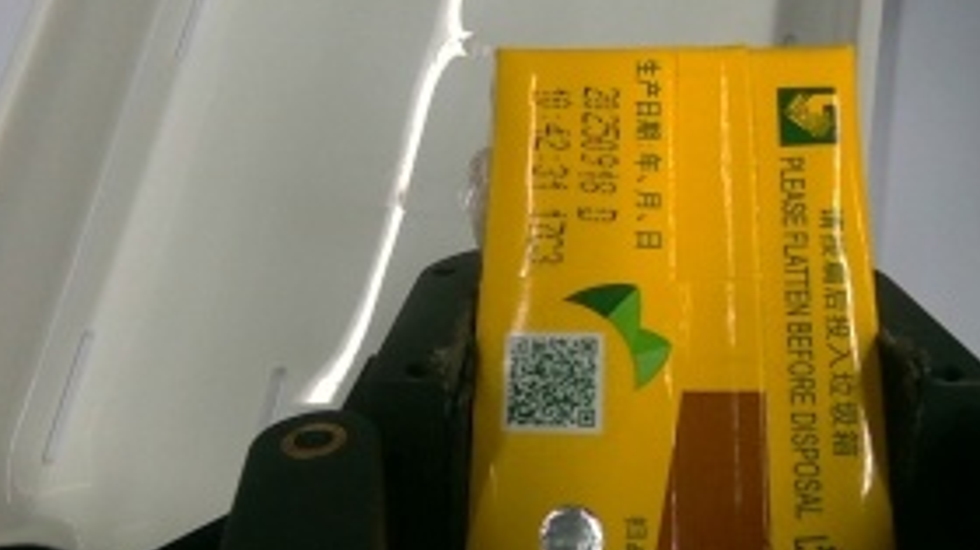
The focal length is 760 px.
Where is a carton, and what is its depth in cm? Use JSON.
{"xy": [680, 352], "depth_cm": 7.9}
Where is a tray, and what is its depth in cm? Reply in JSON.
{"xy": [138, 194], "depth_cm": 21.3}
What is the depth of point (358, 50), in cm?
22.1
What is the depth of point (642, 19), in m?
0.220
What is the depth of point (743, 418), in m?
0.077
